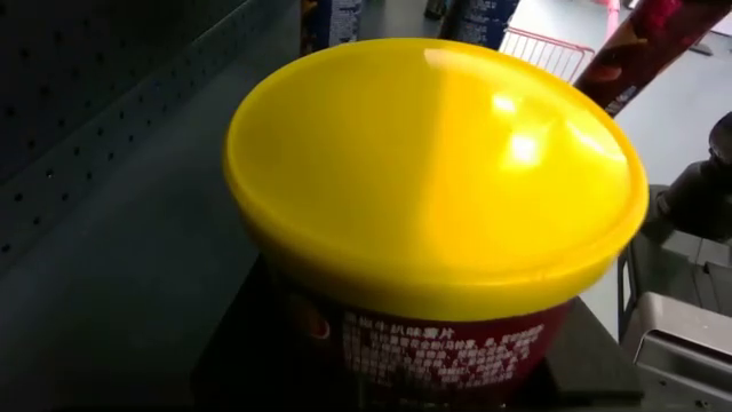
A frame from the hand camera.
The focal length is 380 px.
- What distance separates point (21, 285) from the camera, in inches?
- 9.6 inches
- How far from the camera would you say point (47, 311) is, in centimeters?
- 23.6 centimeters
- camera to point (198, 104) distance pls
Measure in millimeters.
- 381 millimeters
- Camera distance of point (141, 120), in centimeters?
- 32.1 centimeters
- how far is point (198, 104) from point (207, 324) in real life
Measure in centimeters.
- 23.6 centimeters
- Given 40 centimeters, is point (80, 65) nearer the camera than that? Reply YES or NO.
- YES
